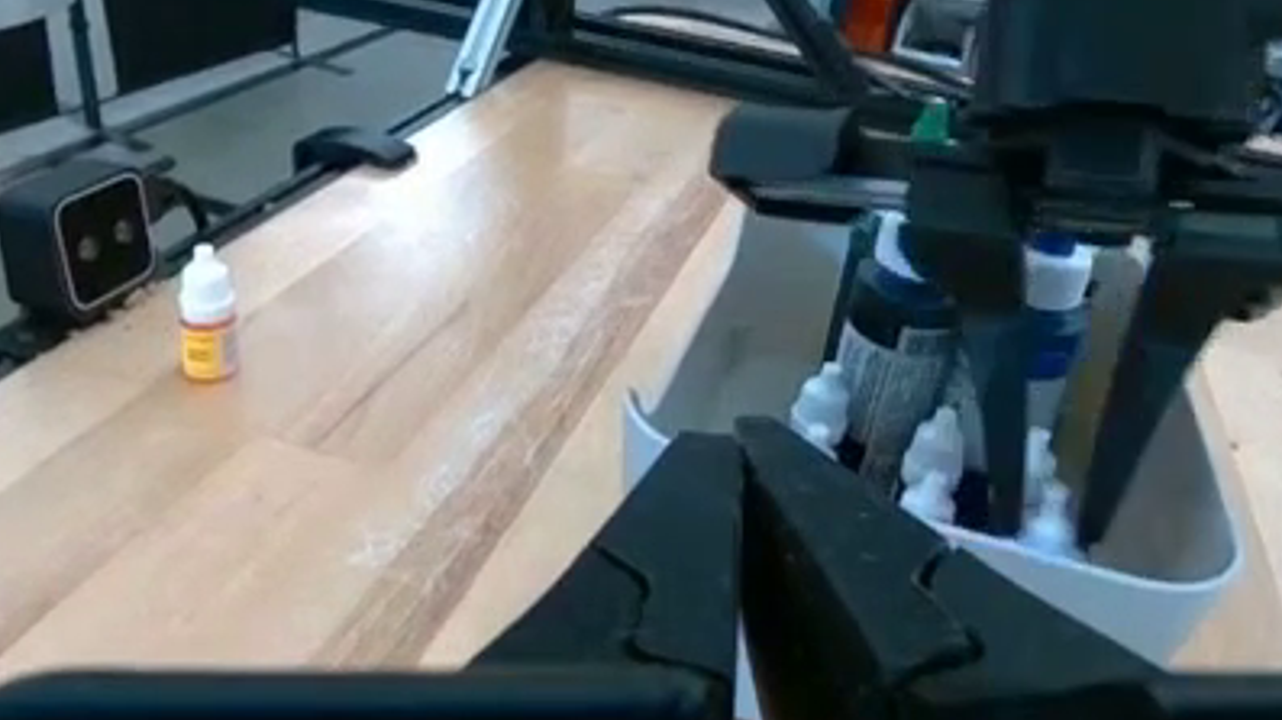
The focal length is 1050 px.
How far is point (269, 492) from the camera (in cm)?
31.8
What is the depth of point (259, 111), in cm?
282.5
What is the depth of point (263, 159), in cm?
252.5
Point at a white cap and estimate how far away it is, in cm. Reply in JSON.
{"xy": [938, 437], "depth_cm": 30.6}
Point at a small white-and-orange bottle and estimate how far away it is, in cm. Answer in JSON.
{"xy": [208, 276], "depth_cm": 35.0}
